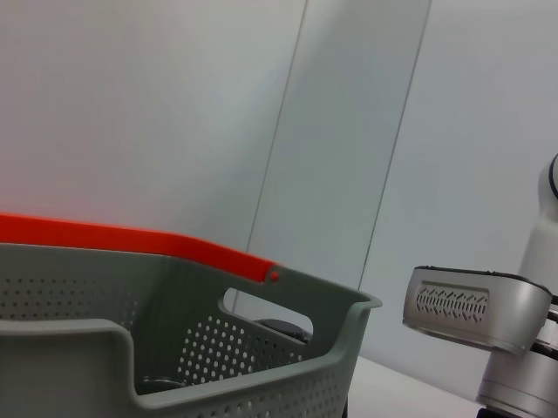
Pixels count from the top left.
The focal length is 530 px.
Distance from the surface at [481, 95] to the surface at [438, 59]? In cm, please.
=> ~10.4 cm.
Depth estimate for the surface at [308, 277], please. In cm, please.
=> ~48.5 cm.
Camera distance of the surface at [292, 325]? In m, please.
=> ~0.583 m.
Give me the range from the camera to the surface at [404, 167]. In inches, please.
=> ~38.3 in.
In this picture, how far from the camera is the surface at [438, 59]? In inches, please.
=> ~37.3 in.
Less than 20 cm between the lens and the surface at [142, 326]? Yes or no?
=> No.
